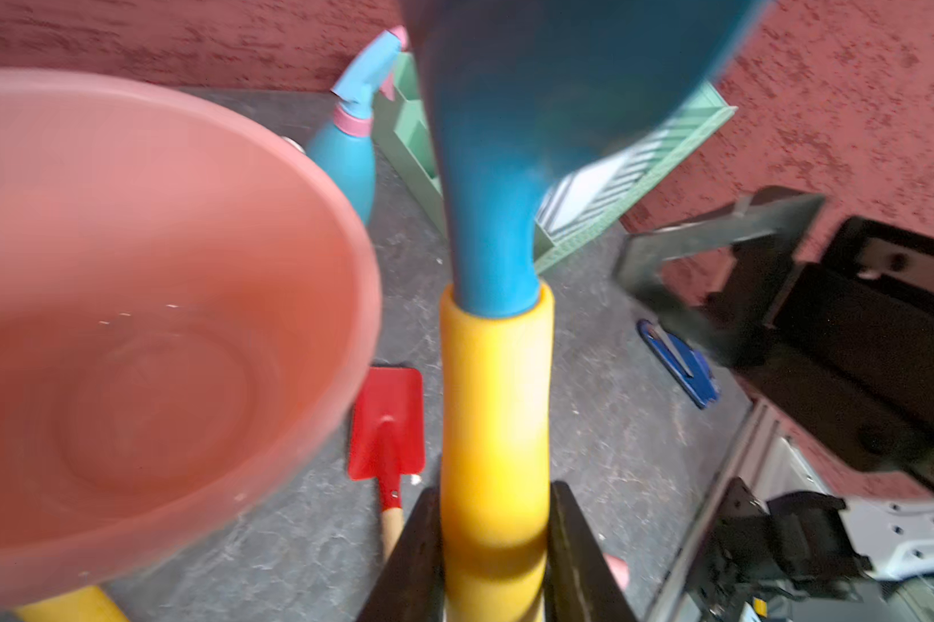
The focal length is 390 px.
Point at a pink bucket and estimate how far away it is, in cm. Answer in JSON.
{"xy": [129, 242], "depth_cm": 25.0}
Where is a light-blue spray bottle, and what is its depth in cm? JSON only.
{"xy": [344, 172], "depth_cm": 34.3}
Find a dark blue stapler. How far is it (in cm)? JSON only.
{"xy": [682, 361], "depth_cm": 61.6}
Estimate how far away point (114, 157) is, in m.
0.211
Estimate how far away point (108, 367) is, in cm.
27.3
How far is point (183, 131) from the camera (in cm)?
21.5
